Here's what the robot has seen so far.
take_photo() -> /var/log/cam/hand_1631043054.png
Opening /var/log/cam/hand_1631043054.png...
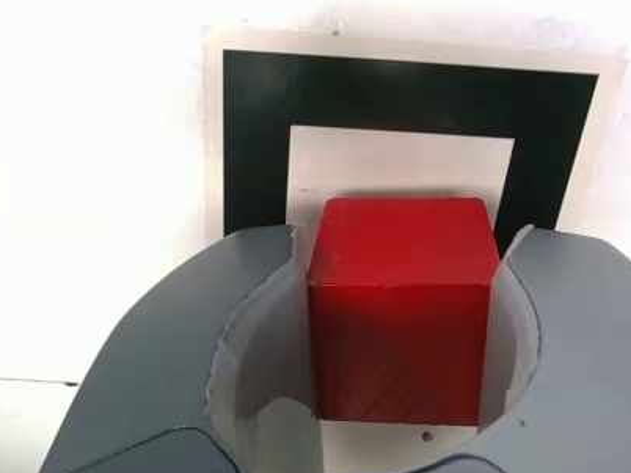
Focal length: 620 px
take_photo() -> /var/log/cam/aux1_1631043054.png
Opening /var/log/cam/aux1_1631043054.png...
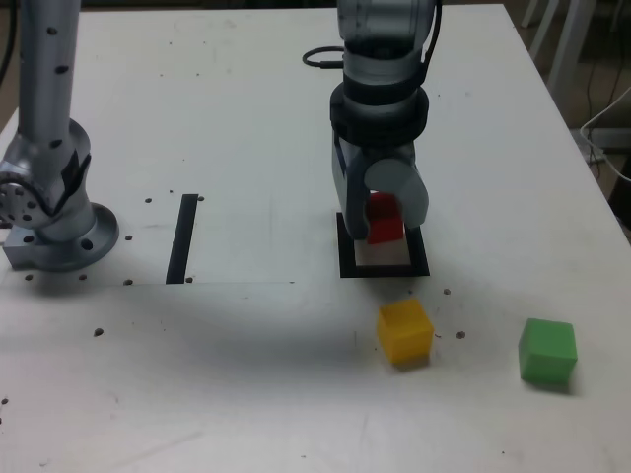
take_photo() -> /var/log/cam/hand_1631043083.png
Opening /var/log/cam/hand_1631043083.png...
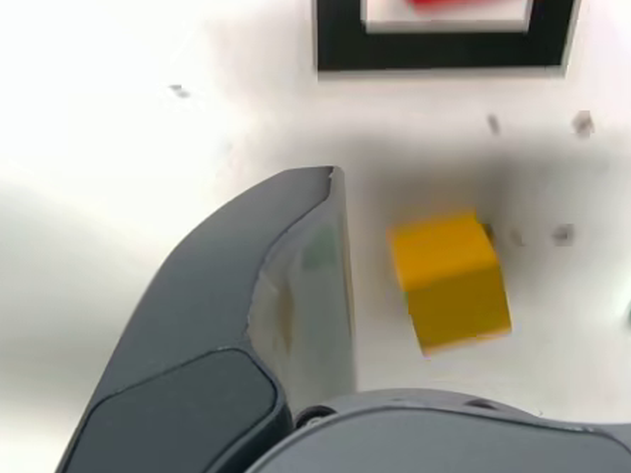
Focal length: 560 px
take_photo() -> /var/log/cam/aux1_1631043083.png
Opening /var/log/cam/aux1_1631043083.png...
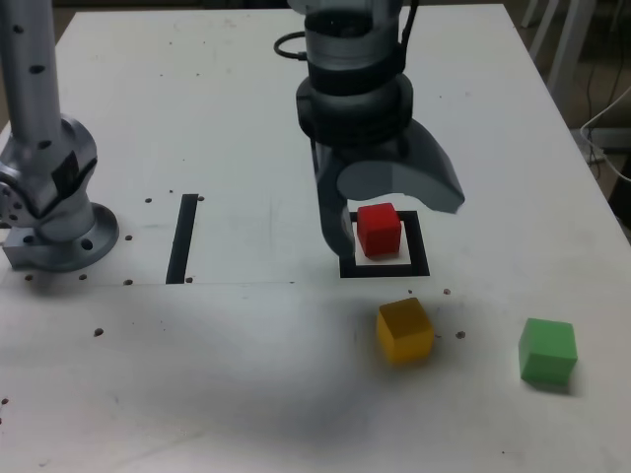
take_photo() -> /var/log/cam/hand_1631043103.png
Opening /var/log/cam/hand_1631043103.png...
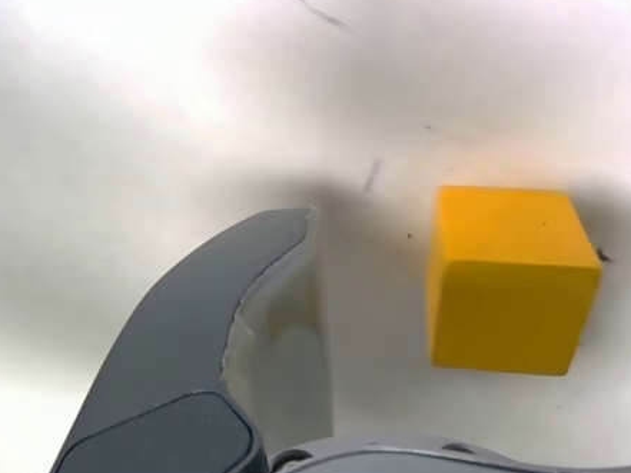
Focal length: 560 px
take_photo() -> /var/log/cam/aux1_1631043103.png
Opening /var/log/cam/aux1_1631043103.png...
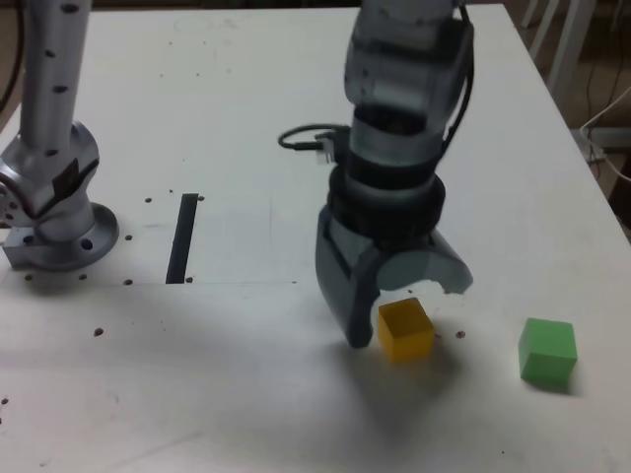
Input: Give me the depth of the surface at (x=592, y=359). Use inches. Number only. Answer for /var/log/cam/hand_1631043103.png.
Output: 8.2
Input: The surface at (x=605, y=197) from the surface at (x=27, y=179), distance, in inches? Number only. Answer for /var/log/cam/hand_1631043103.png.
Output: 7.5
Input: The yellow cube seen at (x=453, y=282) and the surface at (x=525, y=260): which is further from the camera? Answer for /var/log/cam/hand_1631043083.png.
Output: surface at (x=525, y=260)
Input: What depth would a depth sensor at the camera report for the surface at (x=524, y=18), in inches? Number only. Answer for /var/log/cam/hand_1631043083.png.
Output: 7.9
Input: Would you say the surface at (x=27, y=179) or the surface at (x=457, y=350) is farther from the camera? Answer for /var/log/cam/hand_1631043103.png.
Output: surface at (x=27, y=179)
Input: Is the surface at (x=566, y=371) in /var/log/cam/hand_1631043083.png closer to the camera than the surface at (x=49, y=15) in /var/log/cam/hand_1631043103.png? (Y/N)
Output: N
